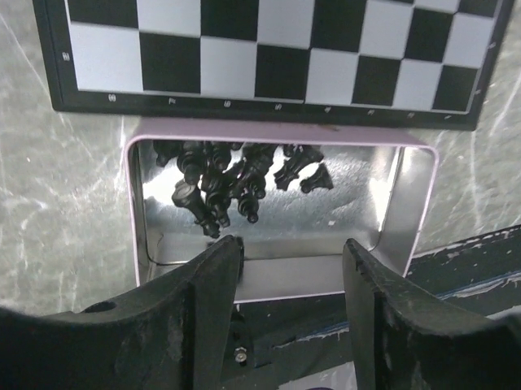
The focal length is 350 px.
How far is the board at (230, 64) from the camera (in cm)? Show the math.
Real size ≈ 28.0 cm
Opposite edges: (46, 64), (493, 64)
Size in the image = 493 - 46 = 447 px
Depth = focal length · real size / size in the image = 350 · 28.0 / 447 = 21.9 cm
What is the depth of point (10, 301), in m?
0.25
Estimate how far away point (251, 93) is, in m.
0.21
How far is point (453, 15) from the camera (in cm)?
22.7
